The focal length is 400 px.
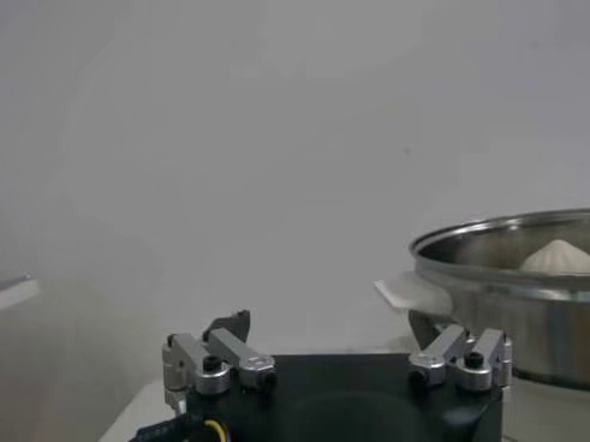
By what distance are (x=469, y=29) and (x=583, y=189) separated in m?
0.322

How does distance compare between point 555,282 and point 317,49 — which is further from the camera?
point 317,49

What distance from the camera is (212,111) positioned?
2.120 feet

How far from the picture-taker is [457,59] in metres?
0.620

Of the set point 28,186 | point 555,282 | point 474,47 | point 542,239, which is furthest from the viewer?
point 28,186

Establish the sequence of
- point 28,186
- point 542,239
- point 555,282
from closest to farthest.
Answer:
1. point 555,282
2. point 542,239
3. point 28,186

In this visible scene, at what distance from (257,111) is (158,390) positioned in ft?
1.554

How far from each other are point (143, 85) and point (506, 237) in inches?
22.99

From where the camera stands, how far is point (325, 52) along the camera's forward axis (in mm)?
628

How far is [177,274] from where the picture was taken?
67.8 centimetres

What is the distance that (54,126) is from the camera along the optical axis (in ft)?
2.170

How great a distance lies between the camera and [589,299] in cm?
22.3

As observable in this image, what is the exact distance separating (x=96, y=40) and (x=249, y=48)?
24.6cm

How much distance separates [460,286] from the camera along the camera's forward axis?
0.281 meters

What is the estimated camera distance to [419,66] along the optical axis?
0.624 meters

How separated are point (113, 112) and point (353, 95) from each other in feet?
1.286

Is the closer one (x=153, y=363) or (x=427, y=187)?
(x=427, y=187)

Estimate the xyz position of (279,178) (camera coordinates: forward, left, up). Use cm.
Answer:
(65.2, 2.5, 7.0)

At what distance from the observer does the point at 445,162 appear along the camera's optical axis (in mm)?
638

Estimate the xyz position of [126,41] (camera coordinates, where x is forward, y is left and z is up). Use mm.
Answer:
(641, 269, 287)

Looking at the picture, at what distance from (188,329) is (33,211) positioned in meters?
0.327

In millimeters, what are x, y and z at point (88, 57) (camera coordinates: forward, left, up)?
(647, 333, 264)

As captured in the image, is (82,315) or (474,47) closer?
(474,47)
